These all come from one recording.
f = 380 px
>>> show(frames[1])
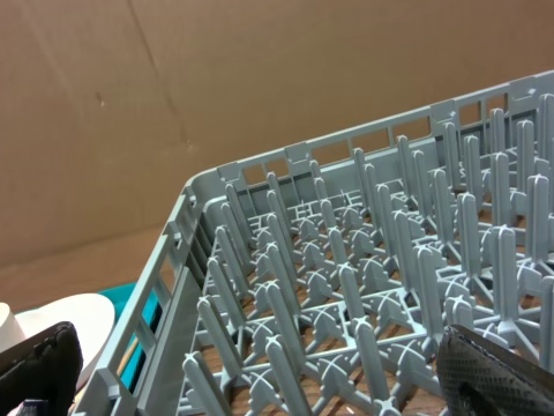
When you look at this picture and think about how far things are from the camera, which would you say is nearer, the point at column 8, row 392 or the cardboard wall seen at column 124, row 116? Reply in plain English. The nearer one is the point at column 8, row 392.
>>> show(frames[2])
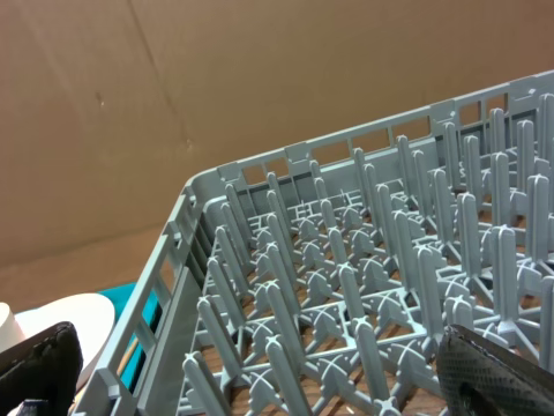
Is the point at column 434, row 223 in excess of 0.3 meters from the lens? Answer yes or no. Yes.
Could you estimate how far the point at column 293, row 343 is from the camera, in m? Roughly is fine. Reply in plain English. 0.28 meters from the camera.
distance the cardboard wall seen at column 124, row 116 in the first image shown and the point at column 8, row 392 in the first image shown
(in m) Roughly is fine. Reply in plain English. Approximately 0.56 meters.
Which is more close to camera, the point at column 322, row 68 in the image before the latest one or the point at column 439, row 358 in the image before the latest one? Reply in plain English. The point at column 439, row 358 in the image before the latest one is closer.
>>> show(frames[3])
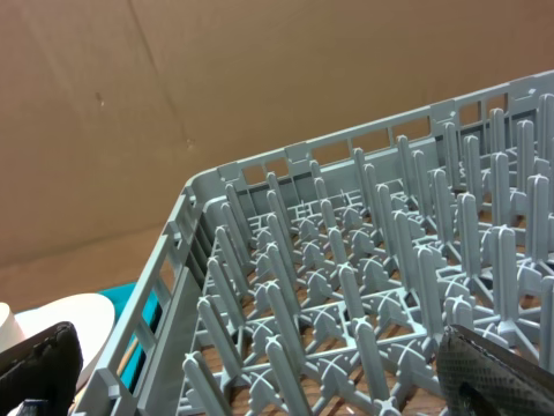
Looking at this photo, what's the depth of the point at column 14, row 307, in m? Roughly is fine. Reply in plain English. It's 0.55 meters away.
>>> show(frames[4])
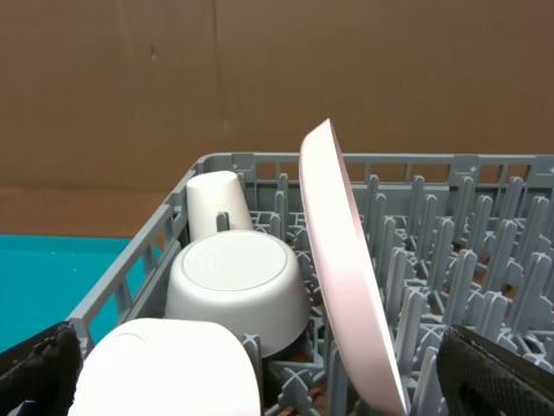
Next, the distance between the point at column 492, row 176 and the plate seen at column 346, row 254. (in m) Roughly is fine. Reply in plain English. Just about 0.43 meters.
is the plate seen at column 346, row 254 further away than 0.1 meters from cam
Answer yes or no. Yes.
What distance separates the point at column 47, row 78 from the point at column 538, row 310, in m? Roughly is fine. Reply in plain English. Around 0.72 meters.
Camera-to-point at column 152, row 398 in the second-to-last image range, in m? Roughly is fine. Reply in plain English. It's about 0.26 meters away.
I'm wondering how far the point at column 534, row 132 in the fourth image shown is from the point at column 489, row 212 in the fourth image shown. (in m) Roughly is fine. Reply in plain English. About 0.19 meters apart.
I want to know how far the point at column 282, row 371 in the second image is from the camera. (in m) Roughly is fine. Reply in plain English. The camera is 0.22 meters from the point at column 282, row 371 in the second image.
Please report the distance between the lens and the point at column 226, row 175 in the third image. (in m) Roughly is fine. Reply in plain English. Its depth is about 0.50 meters.
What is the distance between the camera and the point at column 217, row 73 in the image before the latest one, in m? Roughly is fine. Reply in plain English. I'd estimate 0.54 meters.
